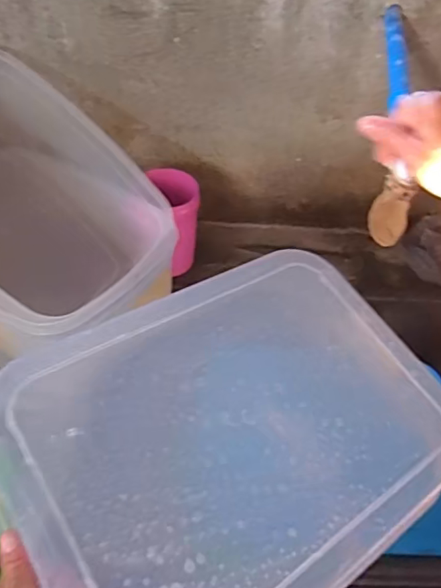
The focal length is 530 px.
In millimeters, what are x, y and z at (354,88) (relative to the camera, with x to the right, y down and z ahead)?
(174, -267, 671)

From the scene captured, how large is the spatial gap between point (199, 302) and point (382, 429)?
204 mm

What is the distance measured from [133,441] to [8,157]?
0.498m

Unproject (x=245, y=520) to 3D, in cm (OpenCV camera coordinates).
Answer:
(1.9, 17.0, 41.0)

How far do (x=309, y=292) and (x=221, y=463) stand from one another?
198mm

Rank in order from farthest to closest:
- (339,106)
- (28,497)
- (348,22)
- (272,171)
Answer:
(272,171), (339,106), (348,22), (28,497)

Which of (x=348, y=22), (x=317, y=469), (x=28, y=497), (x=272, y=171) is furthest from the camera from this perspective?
(x=272, y=171)

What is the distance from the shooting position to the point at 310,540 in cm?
40.7

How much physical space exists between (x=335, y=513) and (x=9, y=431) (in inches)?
10.03

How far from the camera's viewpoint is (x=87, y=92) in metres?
0.700

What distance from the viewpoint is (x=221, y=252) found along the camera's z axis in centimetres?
82.1

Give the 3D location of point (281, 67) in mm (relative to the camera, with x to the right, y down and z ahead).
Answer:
(76, -284, 652)

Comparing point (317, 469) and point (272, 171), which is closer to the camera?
point (317, 469)

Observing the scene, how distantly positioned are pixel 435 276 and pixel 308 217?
0.703 ft

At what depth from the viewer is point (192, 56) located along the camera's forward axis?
648mm

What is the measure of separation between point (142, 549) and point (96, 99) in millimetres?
555

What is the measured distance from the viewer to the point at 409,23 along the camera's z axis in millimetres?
594

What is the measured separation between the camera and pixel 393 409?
0.487 meters

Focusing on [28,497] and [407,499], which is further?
[407,499]

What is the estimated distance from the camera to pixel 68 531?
0.381 m

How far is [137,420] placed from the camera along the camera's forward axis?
43.7 centimetres

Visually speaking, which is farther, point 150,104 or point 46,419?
point 150,104

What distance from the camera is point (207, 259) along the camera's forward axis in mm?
817
